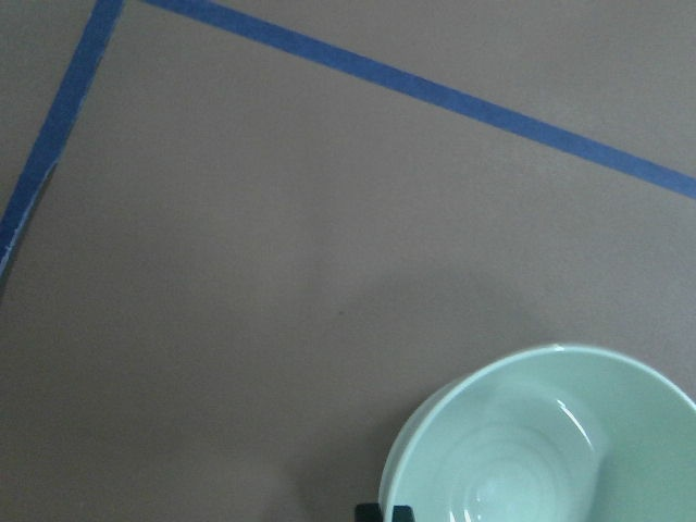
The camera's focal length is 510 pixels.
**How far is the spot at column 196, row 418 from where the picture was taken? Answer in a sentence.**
The spot at column 196, row 418 has a depth from the camera of 19.2cm.

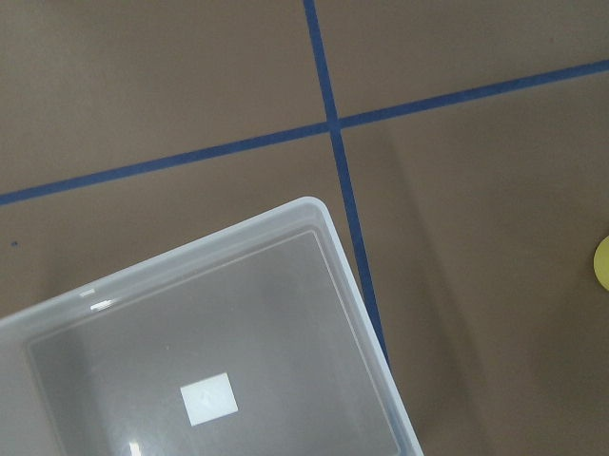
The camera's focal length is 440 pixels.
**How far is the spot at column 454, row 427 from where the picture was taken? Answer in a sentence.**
The spot at column 454, row 427 has a depth from the camera of 38.5cm.

